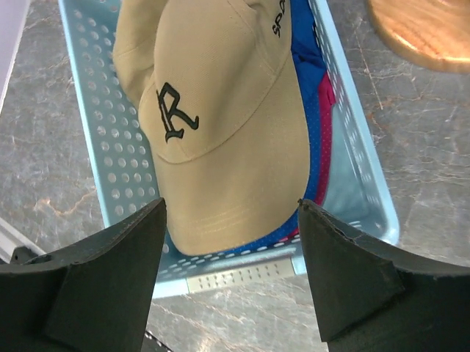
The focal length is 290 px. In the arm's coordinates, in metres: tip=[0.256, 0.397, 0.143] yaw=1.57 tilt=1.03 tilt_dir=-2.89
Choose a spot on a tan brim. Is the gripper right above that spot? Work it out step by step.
Tan brim: pixel (230, 196)
Going straight down, the gripper lands at: (268, 207)
Error right in the image: about -0.029 m
Error up in the image: about 0.008 m
Image right, in the arm's axes = (cos(yaw), sin(yaw)) = (cos(1.57), sin(1.57)) = (0.001, 1.000)
Image up, in the arm's axes = (-sin(yaw), cos(yaw)) = (-1.000, 0.001)
Move = error right * image right + error up * image up = -0.029 * (0.001, 1.000) + 0.008 * (-1.000, 0.001) = (-0.008, -0.029) m
Target = tip + move = (0.256, 0.397) + (-0.008, -0.029) = (0.248, 0.368) m
Distance to move = sqrt((-0.008)^2 + (-0.029)^2) = 0.030 m
Lined up (within 0.02 m)? 0.030 >= 0.02, so no
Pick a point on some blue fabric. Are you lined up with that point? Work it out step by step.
Blue fabric: pixel (311, 67)
Going straight down, the gripper lands at: (268, 207)
Error right in the image: about 0.032 m
Error up in the image: about 0.109 m
Image right, in the arm's axes = (cos(yaw), sin(yaw)) = (cos(1.57), sin(1.57)) = (0.001, 1.000)
Image up, in the arm's axes = (-sin(yaw), cos(yaw)) = (-1.000, 0.001)
Move = error right * image right + error up * image up = 0.032 * (0.001, 1.000) + 0.109 * (-1.000, 0.001) = (-0.109, 0.032) m
Target = tip + move = (0.256, 0.397) + (-0.109, 0.032) = (0.147, 0.429) m
Distance to move = sqrt((-0.109)^2 + 0.032^2) = 0.114 m
Lined up (within 0.02 m)? 0.114 >= 0.02, so no
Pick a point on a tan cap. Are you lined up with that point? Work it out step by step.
Tan cap: pixel (214, 91)
Going straight down, the gripper lands at: (268, 207)
Error right in the image: about -0.026 m
Error up in the image: about 0.078 m
Image right, in the arm's axes = (cos(yaw), sin(yaw)) = (cos(1.57), sin(1.57)) = (0.001, 1.000)
Image up, in the arm's axes = (-sin(yaw), cos(yaw)) = (-1.000, 0.001)
Move = error right * image right + error up * image up = -0.026 * (0.001, 1.000) + 0.078 * (-1.000, 0.001) = (-0.078, -0.026) m
Target = tip + move = (0.256, 0.397) + (-0.078, -0.026) = (0.178, 0.371) m
Distance to move = sqrt((-0.078)^2 + (-0.026)^2) = 0.082 m
Lined up (within 0.02 m)? 0.082 >= 0.02, so no
